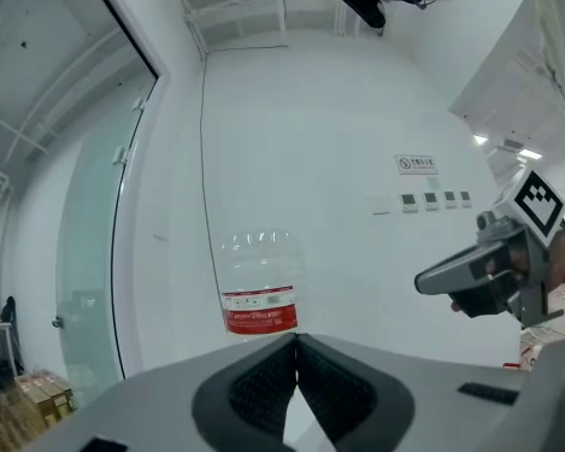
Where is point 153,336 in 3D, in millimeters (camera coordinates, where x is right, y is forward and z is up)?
(-510, 547, -418)

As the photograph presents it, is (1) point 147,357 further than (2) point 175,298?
No

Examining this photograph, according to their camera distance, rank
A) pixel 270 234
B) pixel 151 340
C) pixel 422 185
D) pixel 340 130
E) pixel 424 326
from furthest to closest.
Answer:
pixel 340 130
pixel 422 185
pixel 424 326
pixel 151 340
pixel 270 234

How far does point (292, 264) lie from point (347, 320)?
42.1 centimetres

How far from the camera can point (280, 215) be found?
0.790 metres

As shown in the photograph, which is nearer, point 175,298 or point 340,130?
point 175,298

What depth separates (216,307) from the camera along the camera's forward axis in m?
0.694

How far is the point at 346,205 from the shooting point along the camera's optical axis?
2.556 feet

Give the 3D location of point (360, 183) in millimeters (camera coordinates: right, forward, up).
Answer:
(362, 803, 202)

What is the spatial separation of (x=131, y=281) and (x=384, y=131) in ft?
4.487

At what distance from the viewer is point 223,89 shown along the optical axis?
1.086 m

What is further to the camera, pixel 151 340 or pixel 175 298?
pixel 175 298

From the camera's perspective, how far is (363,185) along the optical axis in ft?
2.626

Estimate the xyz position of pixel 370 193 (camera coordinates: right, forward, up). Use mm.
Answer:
(402, 787, 156)

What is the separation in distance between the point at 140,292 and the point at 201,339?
0.322m

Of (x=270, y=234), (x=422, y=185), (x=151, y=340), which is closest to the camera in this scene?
(x=270, y=234)

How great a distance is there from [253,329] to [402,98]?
1.518 m

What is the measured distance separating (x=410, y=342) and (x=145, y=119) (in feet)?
5.170

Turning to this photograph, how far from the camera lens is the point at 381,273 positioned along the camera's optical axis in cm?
68.5

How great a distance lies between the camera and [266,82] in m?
1.066

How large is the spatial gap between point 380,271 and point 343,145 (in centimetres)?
63.8

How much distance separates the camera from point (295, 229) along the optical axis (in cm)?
76.7

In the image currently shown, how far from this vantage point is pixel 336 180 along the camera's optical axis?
0.817m
